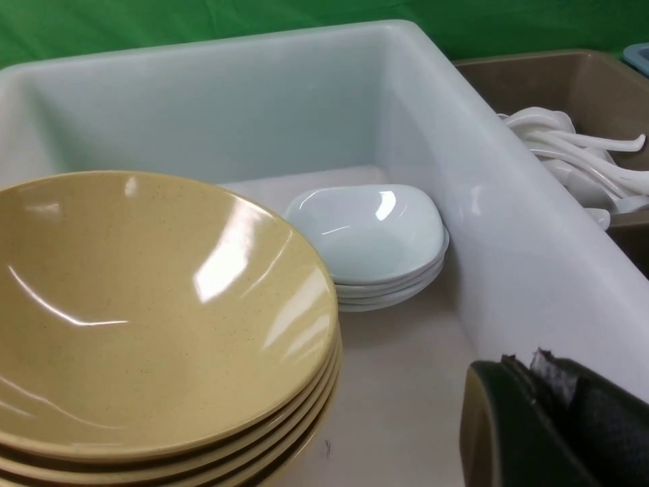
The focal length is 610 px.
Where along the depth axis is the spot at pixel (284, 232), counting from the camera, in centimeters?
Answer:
About 38.1 cm from the camera.
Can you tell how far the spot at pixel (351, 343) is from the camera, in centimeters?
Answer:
It's about 46.4 cm away.
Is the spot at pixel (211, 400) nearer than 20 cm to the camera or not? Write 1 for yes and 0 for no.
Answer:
0
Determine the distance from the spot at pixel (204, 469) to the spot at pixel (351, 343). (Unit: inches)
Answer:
Just about 8.8 in.
